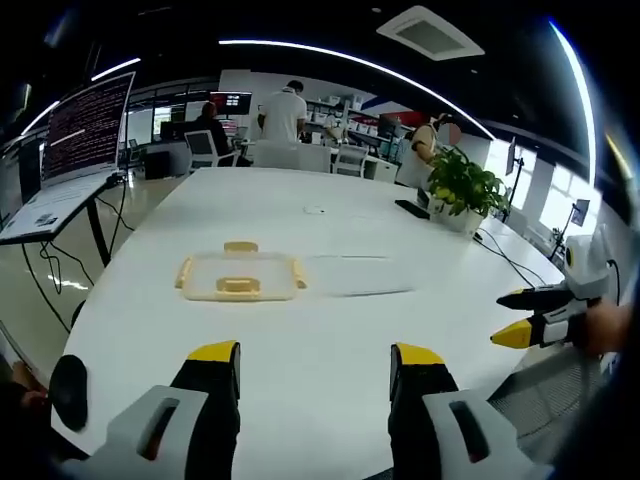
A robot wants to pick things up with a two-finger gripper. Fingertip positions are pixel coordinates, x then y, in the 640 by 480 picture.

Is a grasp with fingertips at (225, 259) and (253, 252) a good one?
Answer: No

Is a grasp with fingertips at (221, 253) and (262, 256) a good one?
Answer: Yes

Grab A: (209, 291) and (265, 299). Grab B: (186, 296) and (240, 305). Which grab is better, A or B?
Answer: A

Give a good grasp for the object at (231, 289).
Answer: [[211, 290], [263, 298]]

